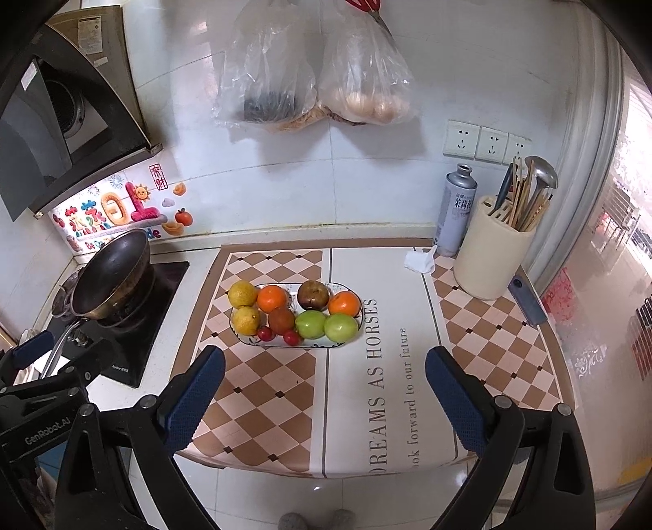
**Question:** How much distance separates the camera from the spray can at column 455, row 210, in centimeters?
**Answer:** 51.8 centimeters

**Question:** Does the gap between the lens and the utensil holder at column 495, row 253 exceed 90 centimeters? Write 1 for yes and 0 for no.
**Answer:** 0

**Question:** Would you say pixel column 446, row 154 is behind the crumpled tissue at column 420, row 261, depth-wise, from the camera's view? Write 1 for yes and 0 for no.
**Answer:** 0

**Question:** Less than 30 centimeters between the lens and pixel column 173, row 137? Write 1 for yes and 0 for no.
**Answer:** 0

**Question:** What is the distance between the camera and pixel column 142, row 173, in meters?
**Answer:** 0.528 meters

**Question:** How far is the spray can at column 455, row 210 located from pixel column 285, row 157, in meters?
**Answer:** 0.416 meters

